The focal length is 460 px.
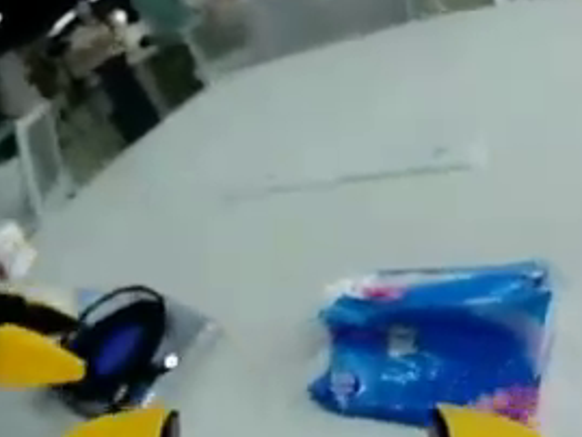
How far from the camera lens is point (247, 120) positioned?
0.754 meters

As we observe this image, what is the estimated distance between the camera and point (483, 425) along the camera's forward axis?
8.6 cm

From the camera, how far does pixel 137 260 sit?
49.4 cm

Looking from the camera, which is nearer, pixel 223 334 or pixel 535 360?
pixel 535 360

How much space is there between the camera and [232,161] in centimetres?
62.0

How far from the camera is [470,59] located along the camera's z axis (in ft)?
1.935

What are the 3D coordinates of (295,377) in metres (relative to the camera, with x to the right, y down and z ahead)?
(0.003, 0.099, 0.272)

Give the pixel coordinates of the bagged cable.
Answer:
[124,338]

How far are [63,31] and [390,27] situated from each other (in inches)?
177.31

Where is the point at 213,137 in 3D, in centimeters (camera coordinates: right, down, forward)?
(-13.1, -13.6, 75.4)

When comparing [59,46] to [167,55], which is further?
[59,46]

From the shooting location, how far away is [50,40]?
4227 millimetres

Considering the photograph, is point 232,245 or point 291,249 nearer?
point 291,249

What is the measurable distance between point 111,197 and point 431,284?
0.609 m

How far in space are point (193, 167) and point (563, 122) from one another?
0.502 m

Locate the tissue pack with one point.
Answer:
[440,338]

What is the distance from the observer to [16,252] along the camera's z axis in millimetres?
435

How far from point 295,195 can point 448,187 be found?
0.160 meters

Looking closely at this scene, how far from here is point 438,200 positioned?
14.14 inches
